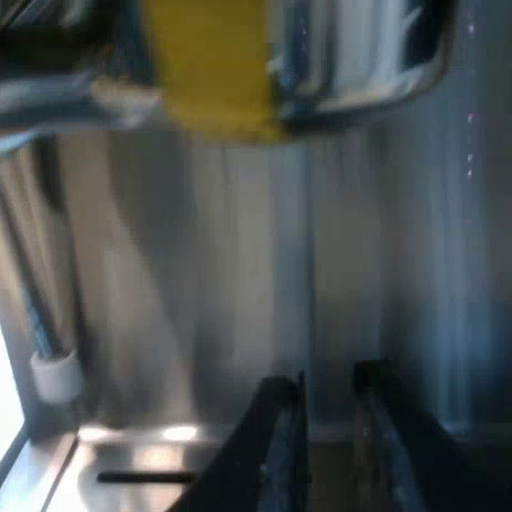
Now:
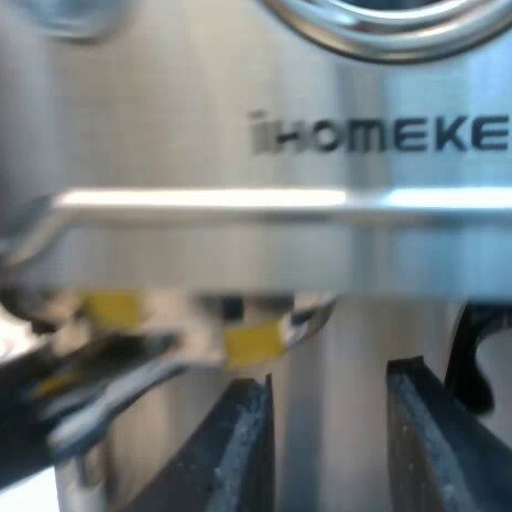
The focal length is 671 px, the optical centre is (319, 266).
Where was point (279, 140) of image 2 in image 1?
out of view
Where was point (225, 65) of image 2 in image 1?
out of view
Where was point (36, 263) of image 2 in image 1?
out of view
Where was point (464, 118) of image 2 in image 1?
out of view
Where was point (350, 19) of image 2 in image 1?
out of view
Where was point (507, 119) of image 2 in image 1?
out of view
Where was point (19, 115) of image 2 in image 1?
out of view
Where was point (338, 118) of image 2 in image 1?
out of view
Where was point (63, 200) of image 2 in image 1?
out of view
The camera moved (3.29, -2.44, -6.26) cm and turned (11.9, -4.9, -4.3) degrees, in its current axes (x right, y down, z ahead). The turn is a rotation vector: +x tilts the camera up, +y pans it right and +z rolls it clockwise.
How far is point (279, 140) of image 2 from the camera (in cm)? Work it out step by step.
Match in image 1: out of view, so can't triangulate
Estimated depth ≈ 9.5 cm
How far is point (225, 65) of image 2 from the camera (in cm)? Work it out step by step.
Match in image 1: out of view, so can't triangulate
Estimated depth ≈ 9.2 cm
